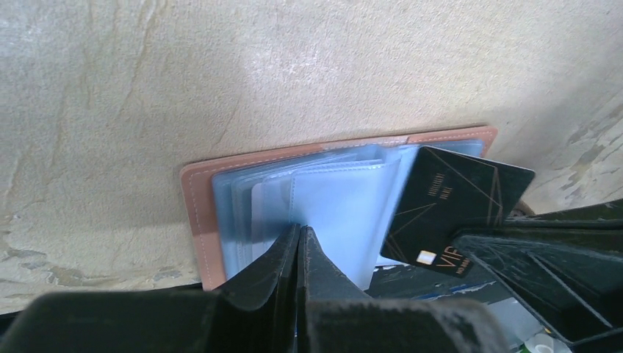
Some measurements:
- farther from camera (the surface at 107,198 vs the surface at 511,115): the surface at 511,115
- farther from camera (the surface at 569,187 vs the surface at 300,31): the surface at 569,187
- farther from camera (the surface at 38,147 vs the surface at 455,191): the surface at 455,191
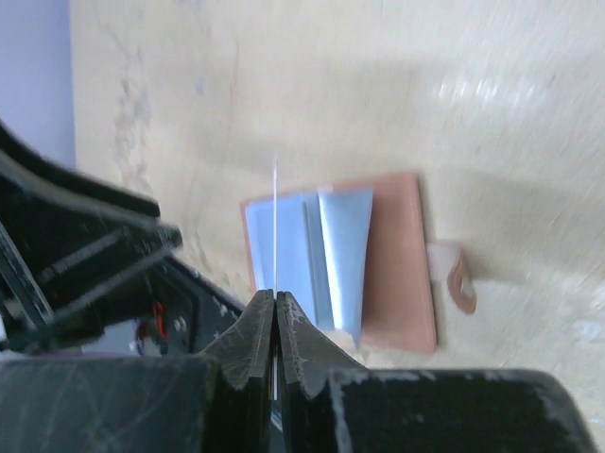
- farther from camera (the surface at 103,295 vs the surface at 395,210): the surface at 103,295
- farther from camera (the surface at 345,277 vs the surface at 168,373): the surface at 345,277
- farther from camera (the surface at 202,267 vs the surface at 317,91): the surface at 202,267
